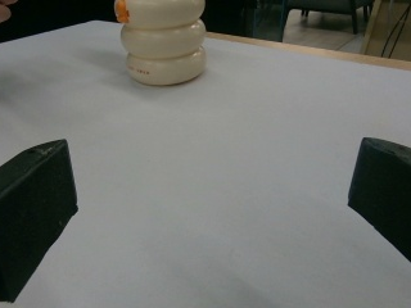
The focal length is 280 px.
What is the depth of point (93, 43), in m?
0.518
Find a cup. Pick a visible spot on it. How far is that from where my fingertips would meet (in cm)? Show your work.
Where the fingertips would meet: pixel (214, 170), depth ≈ 11.2 cm
Cup: pixel (162, 44), depth ≈ 30.4 cm
Forward = object depth − fingertip depth = 30.4 − 11.2 = 19.2 cm
Right of the fingertips ≈ -4.1 cm
Down from the fingertips ≈ -12.6 cm
Distance = √(forward² + right² + down²) = √(19.2² + (-4.1)² + (-12.6)²) = 23.3 cm
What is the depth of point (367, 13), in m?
3.129
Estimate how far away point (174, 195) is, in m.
0.189
